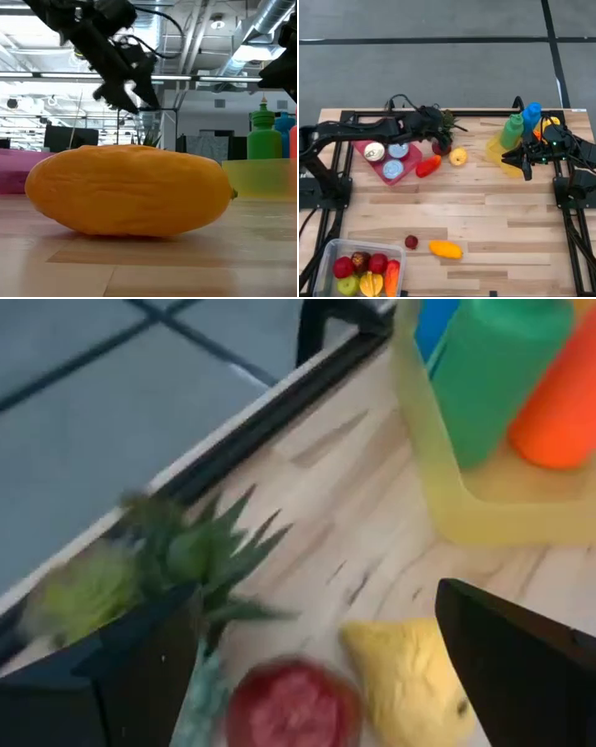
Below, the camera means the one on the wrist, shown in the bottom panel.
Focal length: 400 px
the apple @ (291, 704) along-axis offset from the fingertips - 5 cm
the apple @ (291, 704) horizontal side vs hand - left
